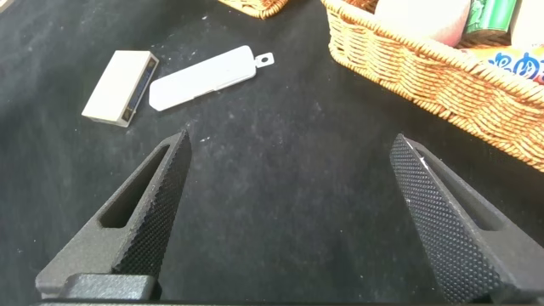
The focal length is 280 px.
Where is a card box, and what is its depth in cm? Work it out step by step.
Position in the image: (119, 87)
Opposite edges: (103, 122), (139, 51)
Size in the image = sqrt((139 - 103)^2 + (122 - 51)^2) = 80 px
Actual size: about 9.9 cm
Distance from the camera = focal length * actual size / size in the image = 280 * 9.9 / 80 = 34.6 cm
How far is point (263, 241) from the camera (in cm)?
22.3
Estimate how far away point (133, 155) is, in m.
0.304
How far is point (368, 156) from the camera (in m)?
0.223
